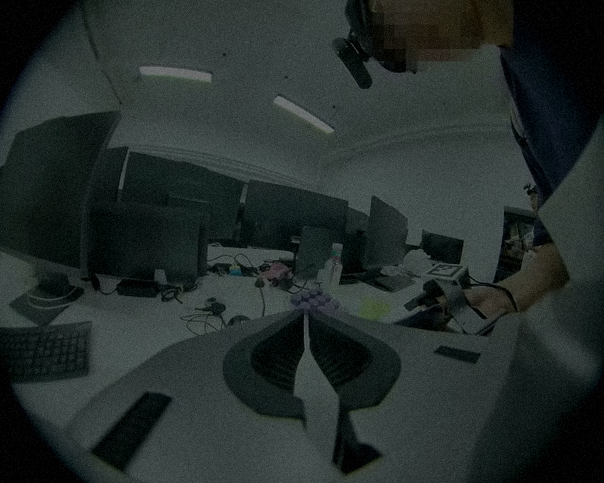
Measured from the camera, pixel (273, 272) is 2 ft away.
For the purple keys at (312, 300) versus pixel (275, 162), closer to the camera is the purple keys at (312, 300).
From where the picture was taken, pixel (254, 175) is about 10 ft away.
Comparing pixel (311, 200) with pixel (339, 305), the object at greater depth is pixel (311, 200).
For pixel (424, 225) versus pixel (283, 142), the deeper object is pixel (283, 142).
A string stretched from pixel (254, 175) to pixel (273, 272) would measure 10 ft.
